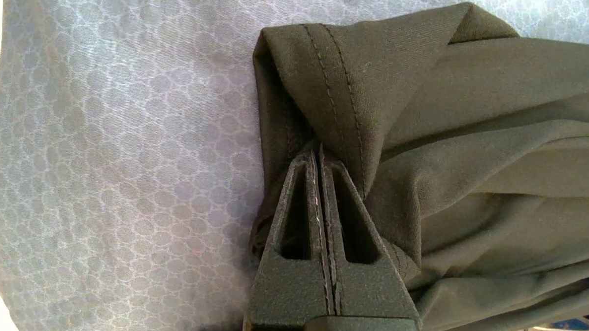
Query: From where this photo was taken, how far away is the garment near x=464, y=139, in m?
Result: about 0.148 m
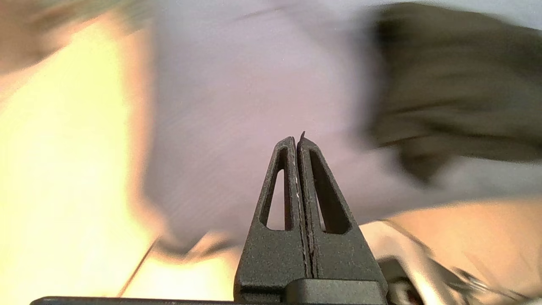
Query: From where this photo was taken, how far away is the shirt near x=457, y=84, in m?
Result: about 0.387 m
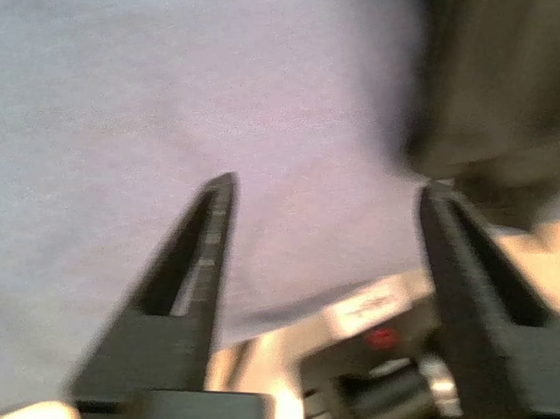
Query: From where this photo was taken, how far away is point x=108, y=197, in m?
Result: about 0.227 m
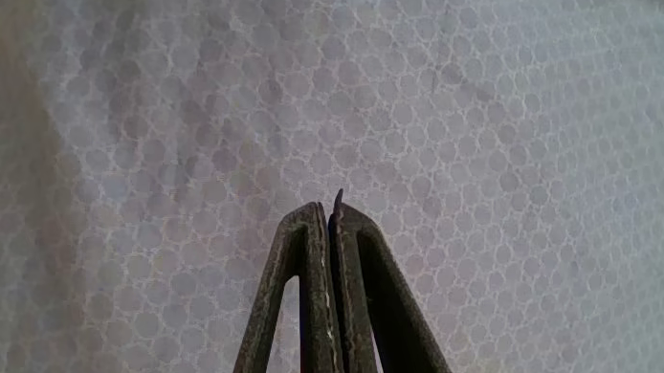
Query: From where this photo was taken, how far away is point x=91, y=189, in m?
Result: about 0.163 m
